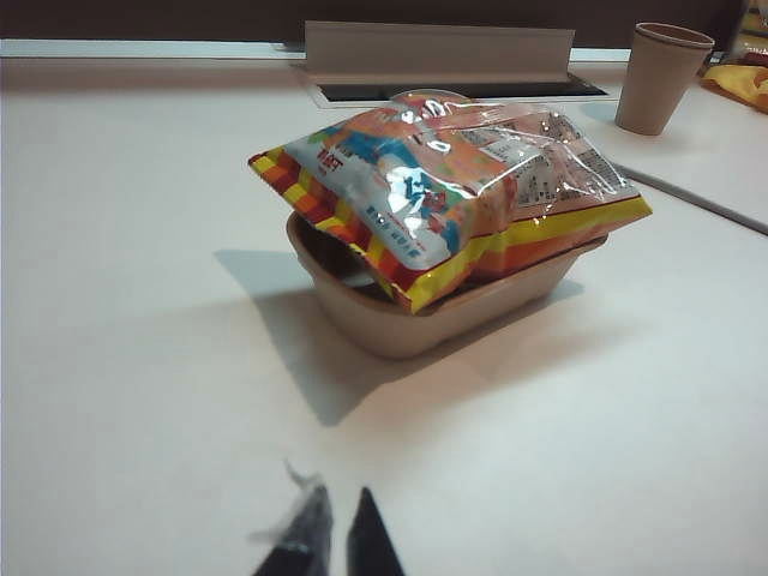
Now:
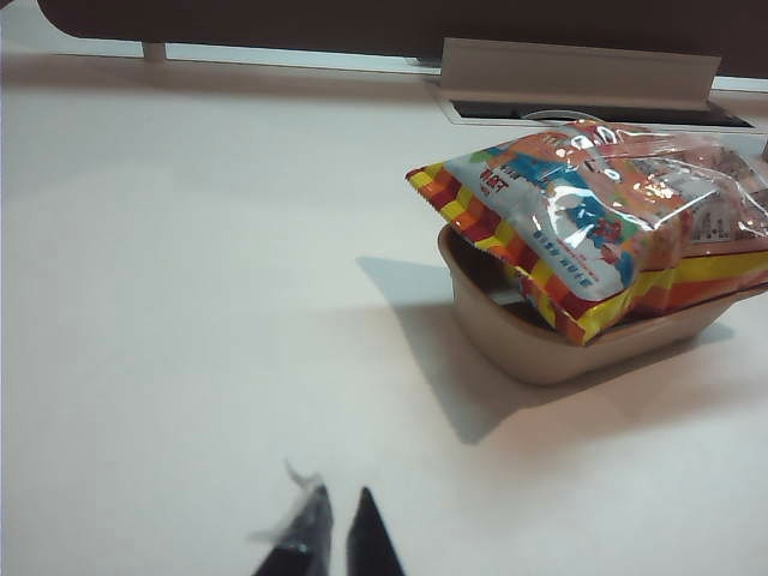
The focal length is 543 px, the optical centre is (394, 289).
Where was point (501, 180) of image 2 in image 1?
[336, 159]
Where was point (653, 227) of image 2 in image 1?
[476, 194]
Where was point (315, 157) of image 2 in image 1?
[170, 152]
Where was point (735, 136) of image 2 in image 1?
[590, 104]
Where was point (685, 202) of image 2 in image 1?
[508, 167]
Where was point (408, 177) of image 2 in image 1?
[250, 162]
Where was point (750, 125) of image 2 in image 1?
[605, 93]
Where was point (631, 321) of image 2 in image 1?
[473, 285]
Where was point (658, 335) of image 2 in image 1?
[506, 297]
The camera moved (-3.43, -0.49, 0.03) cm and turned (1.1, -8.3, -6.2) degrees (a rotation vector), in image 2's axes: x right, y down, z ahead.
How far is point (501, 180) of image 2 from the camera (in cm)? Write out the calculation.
Same point in image 1: (336, 159)
Lens distortion: small
Corrected for the turn = (336, 159) rotated by (-1.1, 8.3, 6.2) degrees = (429, 169)
Shift in x = 429 - 501 = -72 px
Pixels from centre = 429 - 394 = 35 px
Depth = (focal length * move right - pixels from centre * move ahead) / shift = (543 * (-3.43) - 35 * 0.03) / (-72) = (-1862.49 - 1.05) / (-72) = -1863.54 / (-72) = 25.9 cm
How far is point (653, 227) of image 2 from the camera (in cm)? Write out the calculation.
Same point in image 1: (476, 194)
Lens distortion: small
Corrected for the turn = (476, 194) rotated by (-1.1, 8.3, 6.2) degrees = (568, 216)
Shift in x = 568 - 653 = -85 px
Pixels from centre = 568 - 394 = 174 px
Depth = (focal length * move right - pixels from centre * move ahead) / shift = (543 * (-3.43) - 174 * 0.03) / (-85) = (-1862.49 - 5.22) / (-85) = -1867.71 / (-85) = 22.0 cm
